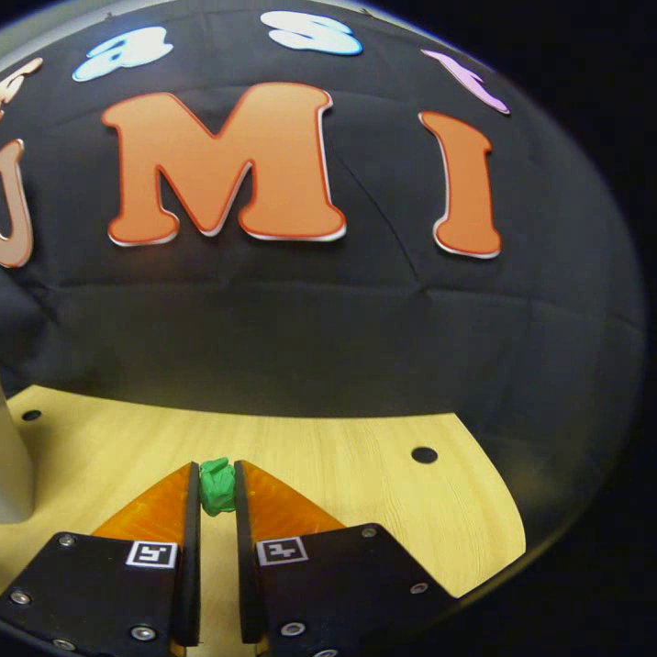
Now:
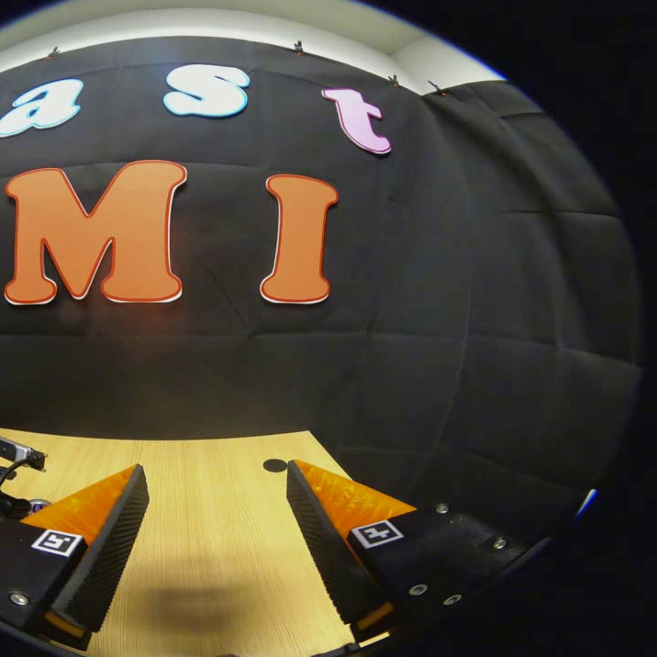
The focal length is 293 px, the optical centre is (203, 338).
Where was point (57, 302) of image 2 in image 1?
[180, 241]
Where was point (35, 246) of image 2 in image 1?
[147, 175]
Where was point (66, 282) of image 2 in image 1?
[192, 214]
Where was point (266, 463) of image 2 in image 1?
[415, 452]
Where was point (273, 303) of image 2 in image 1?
[448, 252]
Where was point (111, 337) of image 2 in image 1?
[253, 285]
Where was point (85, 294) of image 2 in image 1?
[219, 228]
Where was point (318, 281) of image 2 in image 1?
[491, 232]
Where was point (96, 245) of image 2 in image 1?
[231, 169]
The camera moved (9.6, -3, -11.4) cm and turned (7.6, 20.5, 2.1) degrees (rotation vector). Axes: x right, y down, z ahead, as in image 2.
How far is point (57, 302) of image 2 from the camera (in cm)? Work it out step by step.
Match in image 1: (180, 241)
Lens distortion: too large to triangulate
Estimated depth: about 52.3 cm
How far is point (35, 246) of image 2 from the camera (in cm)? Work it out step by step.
Match in image 1: (147, 175)
Lens distortion: too large to triangulate
Estimated depth: about 47.9 cm
